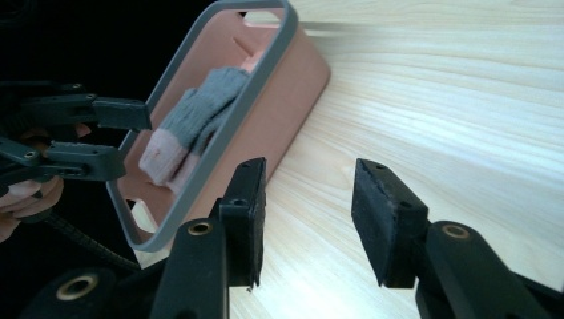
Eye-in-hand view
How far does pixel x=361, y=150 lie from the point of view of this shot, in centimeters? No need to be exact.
The depth is 25cm.
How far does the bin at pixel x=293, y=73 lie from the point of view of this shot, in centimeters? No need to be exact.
The depth is 27cm.
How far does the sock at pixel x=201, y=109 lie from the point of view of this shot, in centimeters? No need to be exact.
The depth is 31cm.
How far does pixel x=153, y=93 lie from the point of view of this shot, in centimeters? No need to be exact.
The depth is 38cm.
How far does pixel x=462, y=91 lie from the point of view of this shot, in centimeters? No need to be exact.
The depth is 22cm.
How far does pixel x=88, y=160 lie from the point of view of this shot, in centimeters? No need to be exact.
The depth is 17cm.
